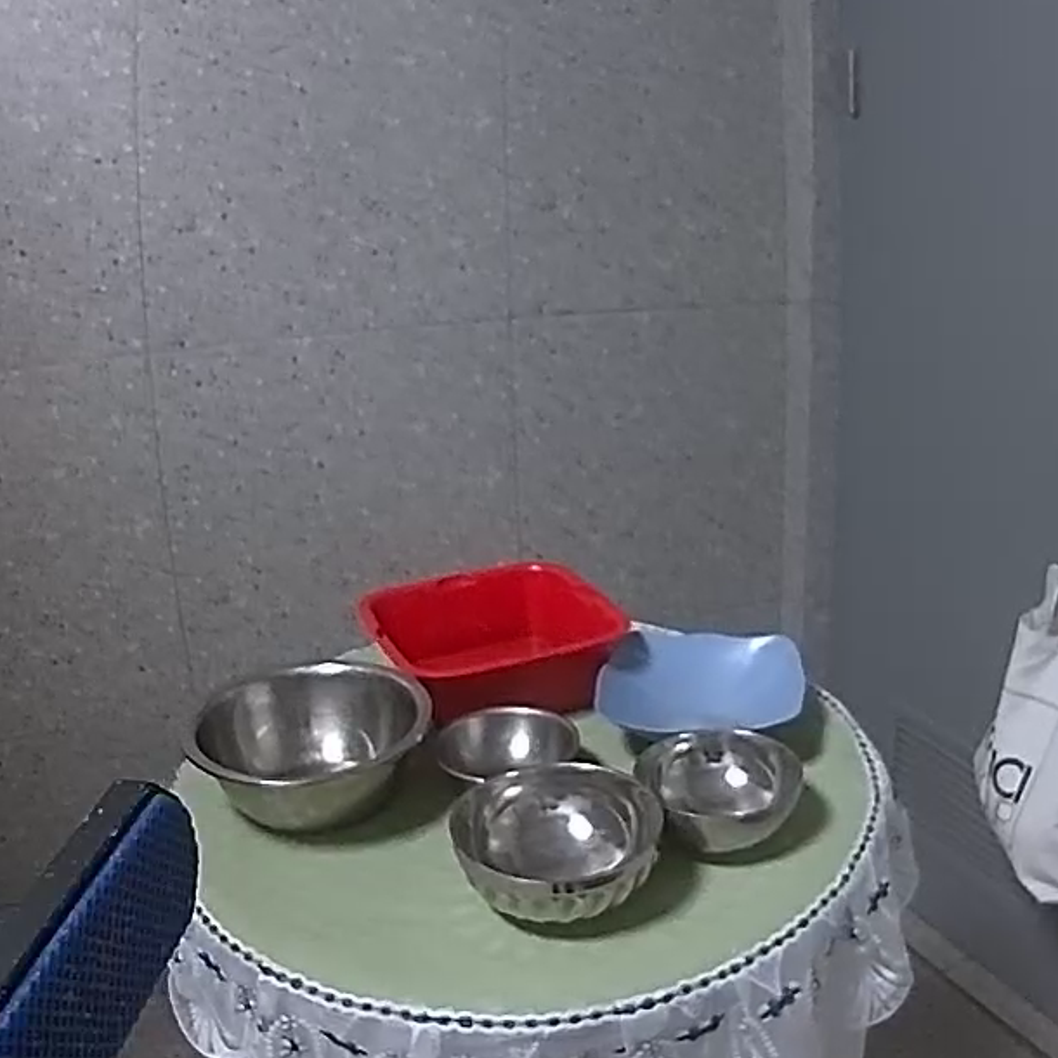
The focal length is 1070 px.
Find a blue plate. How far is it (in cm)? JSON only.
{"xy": [701, 684], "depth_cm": 97.7}
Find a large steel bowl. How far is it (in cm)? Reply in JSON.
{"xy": [307, 743], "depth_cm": 91.8}
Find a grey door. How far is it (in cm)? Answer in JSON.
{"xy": [1018, 248], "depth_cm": 164.6}
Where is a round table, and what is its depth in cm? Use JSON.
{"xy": [361, 928], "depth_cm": 69.4}
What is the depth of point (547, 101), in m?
1.82
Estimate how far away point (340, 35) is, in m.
1.61
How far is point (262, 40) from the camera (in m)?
1.54
